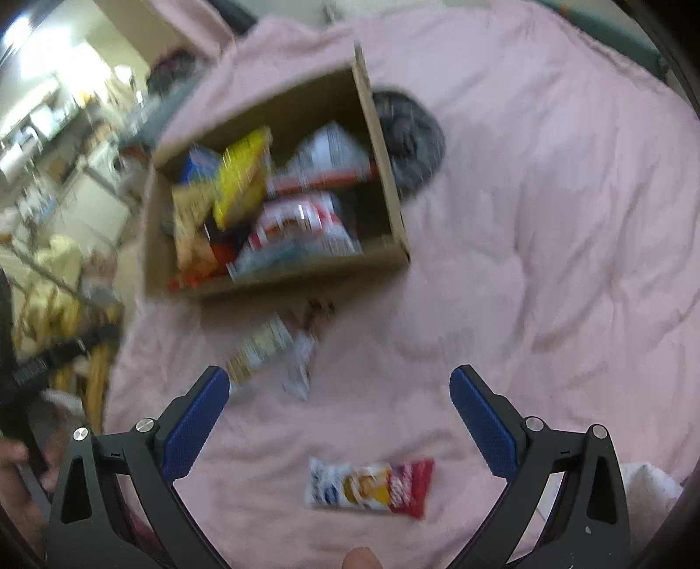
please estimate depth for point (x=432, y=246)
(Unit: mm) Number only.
241
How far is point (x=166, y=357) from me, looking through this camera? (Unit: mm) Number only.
304
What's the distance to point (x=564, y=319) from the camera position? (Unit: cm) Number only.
15.8
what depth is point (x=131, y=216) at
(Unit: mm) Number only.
2037
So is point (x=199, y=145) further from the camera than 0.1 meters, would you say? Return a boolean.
true
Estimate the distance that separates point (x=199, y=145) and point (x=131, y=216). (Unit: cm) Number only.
268.3
